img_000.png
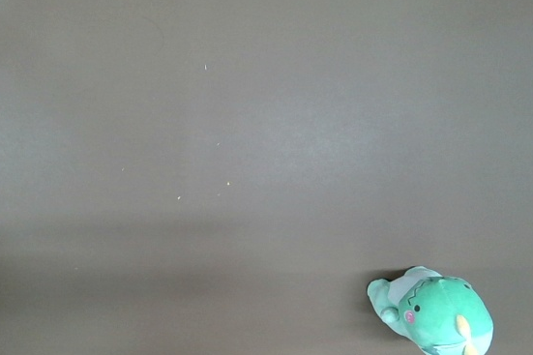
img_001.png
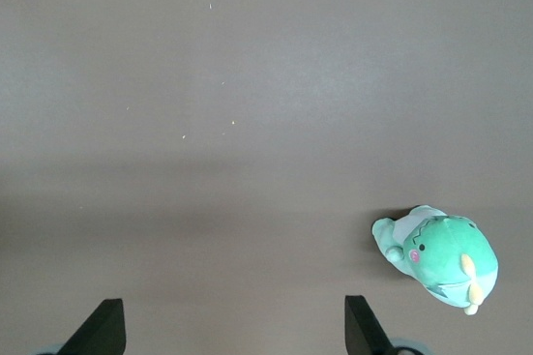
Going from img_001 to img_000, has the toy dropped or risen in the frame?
dropped
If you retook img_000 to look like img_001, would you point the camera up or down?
down
